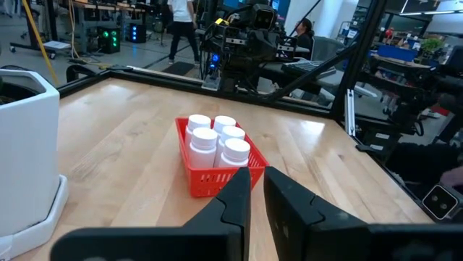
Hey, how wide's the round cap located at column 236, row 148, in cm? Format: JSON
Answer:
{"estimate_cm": 3.4}
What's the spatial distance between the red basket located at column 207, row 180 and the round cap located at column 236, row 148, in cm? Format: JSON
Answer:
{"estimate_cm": 5.6}
